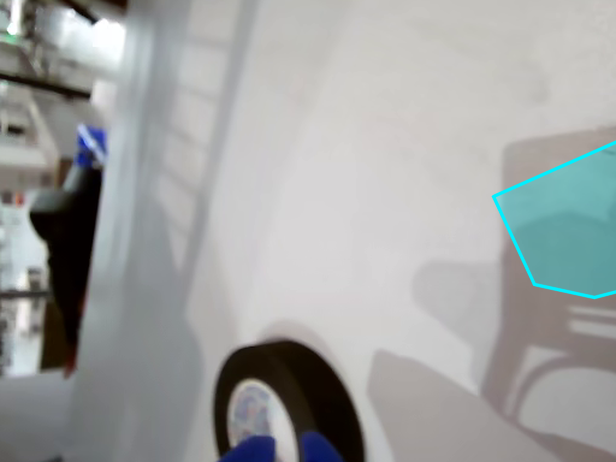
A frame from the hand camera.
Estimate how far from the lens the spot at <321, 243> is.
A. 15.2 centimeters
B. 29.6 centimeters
A.

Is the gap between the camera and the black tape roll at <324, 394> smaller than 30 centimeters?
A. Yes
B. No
A.

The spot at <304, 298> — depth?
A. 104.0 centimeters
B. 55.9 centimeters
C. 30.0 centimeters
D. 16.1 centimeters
D.

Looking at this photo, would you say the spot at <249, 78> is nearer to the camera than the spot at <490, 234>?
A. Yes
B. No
B.

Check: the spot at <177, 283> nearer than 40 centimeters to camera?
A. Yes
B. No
A.

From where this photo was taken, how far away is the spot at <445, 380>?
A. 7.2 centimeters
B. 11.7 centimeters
B.

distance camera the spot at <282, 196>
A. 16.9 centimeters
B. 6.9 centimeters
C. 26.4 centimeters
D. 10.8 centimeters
A.

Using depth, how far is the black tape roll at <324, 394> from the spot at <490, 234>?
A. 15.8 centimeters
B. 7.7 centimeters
B.

